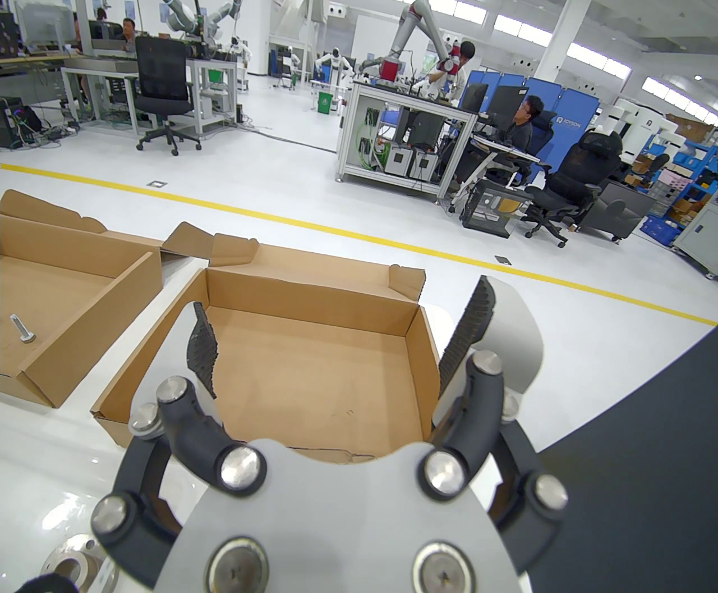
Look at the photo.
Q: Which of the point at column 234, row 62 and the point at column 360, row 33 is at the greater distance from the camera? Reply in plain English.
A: Looks like the point at column 360, row 33.
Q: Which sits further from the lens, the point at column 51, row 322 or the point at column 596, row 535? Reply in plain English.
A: The point at column 596, row 535 is farther.
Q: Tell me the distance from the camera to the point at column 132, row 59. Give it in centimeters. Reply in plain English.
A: Looks like 297.6 cm.
